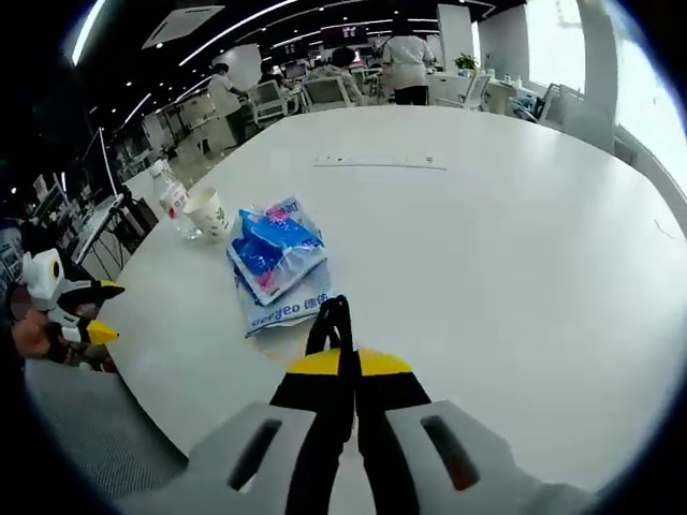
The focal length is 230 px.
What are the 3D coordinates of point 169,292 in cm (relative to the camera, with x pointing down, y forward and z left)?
(6.7, 29.5, 30.3)

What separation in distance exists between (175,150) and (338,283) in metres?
5.555

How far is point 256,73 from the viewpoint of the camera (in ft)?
7.427

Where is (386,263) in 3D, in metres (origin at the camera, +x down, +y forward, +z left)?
(0.012, 0.266, -0.047)

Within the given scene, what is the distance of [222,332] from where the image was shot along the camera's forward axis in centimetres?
23.4

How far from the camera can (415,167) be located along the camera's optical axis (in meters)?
0.408

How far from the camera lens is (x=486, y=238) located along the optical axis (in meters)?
0.263

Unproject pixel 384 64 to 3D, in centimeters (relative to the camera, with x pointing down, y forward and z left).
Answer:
(-189.9, 168.2, -37.8)

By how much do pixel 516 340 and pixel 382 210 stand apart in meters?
0.253

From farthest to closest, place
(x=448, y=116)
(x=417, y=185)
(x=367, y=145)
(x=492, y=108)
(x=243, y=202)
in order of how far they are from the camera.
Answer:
(x=492, y=108) > (x=448, y=116) > (x=367, y=145) > (x=243, y=202) > (x=417, y=185)

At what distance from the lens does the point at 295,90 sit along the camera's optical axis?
2652 mm

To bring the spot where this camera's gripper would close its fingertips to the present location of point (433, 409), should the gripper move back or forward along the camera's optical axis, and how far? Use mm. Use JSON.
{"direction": "back", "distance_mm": 74}

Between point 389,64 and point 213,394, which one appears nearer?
point 213,394

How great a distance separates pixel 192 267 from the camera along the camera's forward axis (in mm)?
324

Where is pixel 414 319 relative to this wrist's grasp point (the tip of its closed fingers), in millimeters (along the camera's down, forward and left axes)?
(10, 85, -56)

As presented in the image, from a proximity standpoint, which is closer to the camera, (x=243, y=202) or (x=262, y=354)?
(x=262, y=354)

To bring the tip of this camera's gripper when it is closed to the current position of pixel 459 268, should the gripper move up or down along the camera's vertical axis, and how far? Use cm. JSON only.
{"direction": "up", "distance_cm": 3.7}

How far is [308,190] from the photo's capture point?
16.21 inches

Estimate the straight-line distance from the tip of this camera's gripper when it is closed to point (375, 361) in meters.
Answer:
0.037

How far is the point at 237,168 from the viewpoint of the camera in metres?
0.590

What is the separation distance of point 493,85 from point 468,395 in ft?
10.455

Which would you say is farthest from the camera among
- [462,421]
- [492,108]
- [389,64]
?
[492,108]

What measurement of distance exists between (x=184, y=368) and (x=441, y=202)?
0.435 meters

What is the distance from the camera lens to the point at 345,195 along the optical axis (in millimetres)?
377

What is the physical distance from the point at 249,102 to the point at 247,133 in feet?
2.676

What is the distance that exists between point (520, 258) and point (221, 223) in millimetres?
455

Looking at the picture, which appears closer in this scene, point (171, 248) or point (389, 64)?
point (171, 248)
